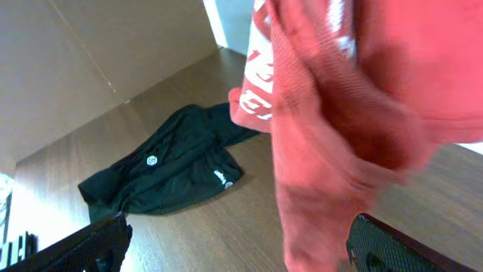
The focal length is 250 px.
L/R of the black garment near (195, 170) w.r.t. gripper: left
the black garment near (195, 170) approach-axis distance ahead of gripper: 38 centimetres
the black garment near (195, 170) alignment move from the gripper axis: left by 10 centimetres, then down by 22 centimetres
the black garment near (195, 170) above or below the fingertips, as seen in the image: above
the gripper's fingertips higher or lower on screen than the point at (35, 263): higher
